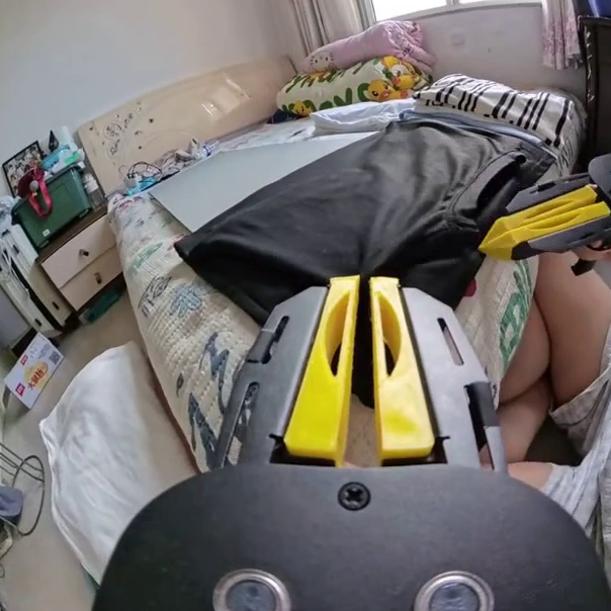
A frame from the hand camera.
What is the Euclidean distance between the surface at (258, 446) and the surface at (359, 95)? approx. 185.8 cm
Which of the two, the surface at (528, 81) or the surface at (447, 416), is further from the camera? the surface at (528, 81)
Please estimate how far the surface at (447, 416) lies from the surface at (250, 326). approx. 21.5 cm
